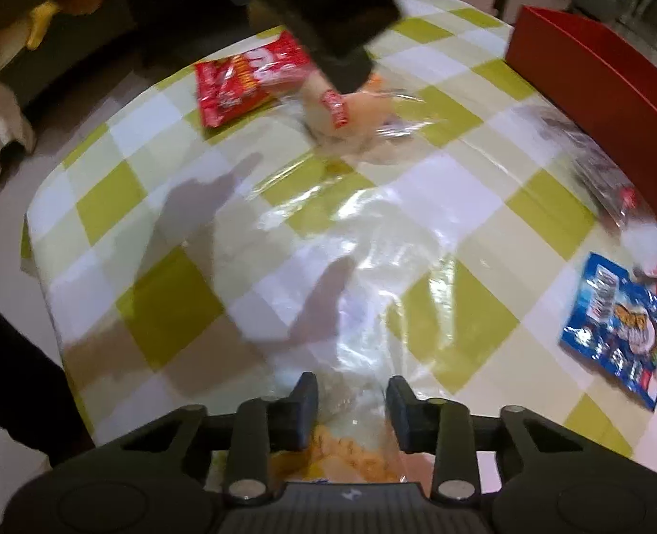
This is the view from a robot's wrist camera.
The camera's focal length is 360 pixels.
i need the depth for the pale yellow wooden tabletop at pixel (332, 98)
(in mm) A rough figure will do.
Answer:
pale yellow wooden tabletop not visible
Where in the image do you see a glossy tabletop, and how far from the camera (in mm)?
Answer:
(348, 265), 187 millimeters
